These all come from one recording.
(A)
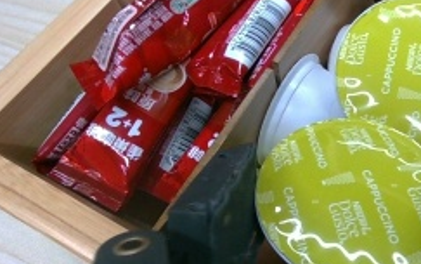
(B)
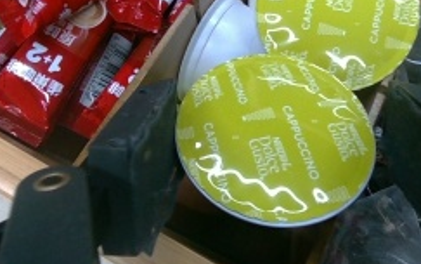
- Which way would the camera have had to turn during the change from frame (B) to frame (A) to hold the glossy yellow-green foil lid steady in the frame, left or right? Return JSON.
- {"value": "right"}
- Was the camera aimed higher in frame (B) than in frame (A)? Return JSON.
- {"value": "no"}
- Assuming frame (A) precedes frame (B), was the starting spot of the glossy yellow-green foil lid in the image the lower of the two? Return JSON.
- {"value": "yes"}
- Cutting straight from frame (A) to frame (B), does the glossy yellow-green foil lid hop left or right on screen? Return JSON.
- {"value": "left"}
